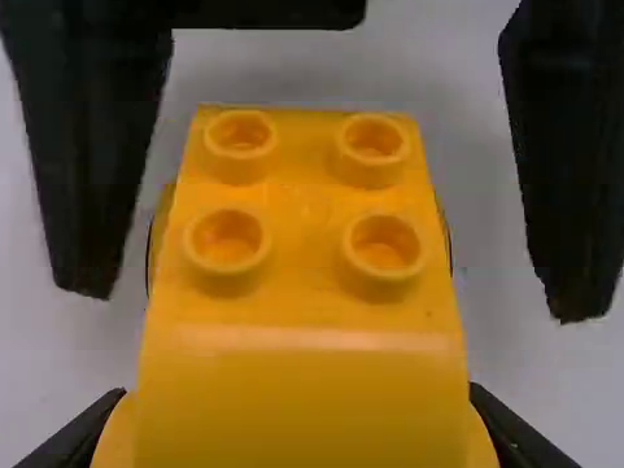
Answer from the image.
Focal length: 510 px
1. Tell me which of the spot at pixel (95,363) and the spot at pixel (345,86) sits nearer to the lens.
The spot at pixel (95,363), by the look of it.
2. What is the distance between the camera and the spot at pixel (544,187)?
I'd say 3.8 inches.
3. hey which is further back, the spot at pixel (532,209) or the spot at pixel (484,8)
Probably the spot at pixel (484,8).
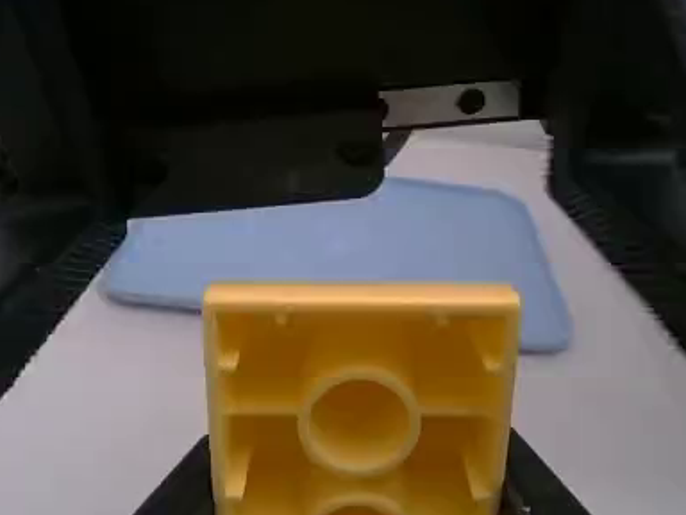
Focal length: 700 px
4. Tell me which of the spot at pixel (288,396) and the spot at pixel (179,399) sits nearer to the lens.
The spot at pixel (288,396), by the look of it.
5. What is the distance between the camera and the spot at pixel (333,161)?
I'd say 5.3 inches.
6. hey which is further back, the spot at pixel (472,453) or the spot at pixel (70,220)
Probably the spot at pixel (70,220).
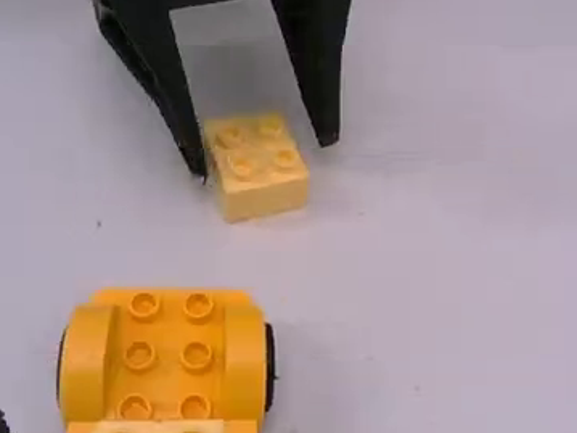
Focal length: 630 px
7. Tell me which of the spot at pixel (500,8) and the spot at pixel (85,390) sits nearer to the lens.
The spot at pixel (85,390), by the look of it.
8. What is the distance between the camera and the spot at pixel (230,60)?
I'd say 11.6 inches.
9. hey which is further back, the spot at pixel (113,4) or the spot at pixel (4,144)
Probably the spot at pixel (4,144).
